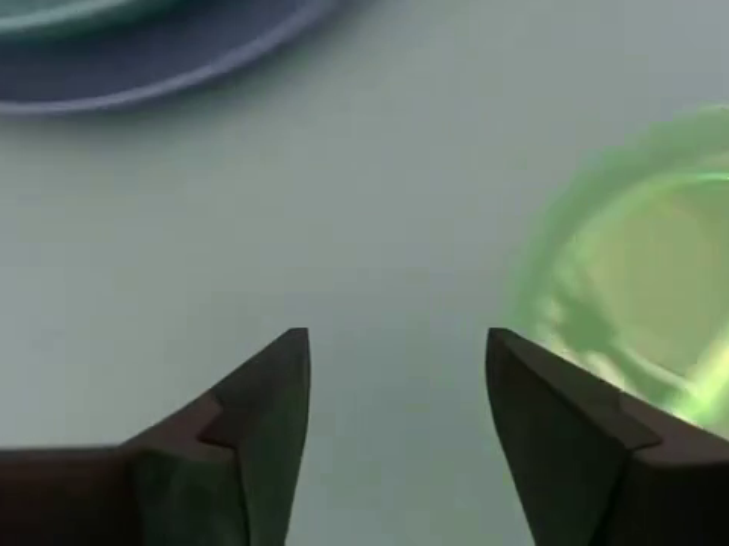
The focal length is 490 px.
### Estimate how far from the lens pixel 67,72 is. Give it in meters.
Around 0.142 m.

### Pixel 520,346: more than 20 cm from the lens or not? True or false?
False.

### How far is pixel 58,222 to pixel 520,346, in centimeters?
Around 14.4 cm.

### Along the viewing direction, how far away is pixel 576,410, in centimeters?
Around 7.3 cm.

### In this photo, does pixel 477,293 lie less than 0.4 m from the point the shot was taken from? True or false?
True.

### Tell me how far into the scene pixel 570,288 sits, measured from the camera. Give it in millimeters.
Around 158 mm.

